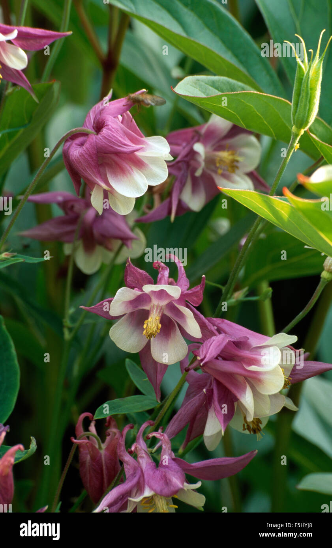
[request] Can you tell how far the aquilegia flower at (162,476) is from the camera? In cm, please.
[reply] 28.1 cm
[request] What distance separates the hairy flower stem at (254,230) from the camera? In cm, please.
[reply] 29.6 cm
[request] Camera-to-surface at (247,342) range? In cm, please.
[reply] 29.4 cm
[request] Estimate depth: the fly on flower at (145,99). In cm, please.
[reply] 31.7 cm
